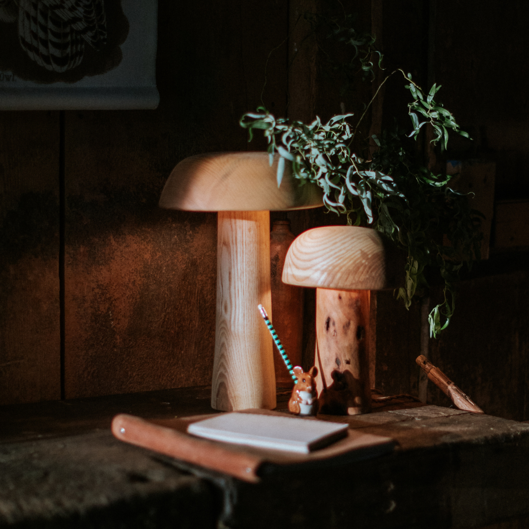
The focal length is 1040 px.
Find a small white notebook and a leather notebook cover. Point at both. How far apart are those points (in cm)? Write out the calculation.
Small white notebook: pixel (269, 431), depth ≈ 127.8 cm
Leather notebook cover: pixel (241, 454), depth ≈ 120.3 cm
Gap across the image ≈ 3.7 cm
Depth gap = 127.8 - 120.3 = 7.5 cm
Straight-line distance = √(gap across the image² + depth gap²) = √(3.7² + 7.5²) = 8.4 cm
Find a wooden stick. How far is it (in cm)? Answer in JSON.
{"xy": [447, 386], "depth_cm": 159.0}
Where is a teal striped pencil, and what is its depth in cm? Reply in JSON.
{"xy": [277, 341], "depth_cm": 146.4}
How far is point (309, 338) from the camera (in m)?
1.78
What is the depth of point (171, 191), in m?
1.47
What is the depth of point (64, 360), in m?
1.60
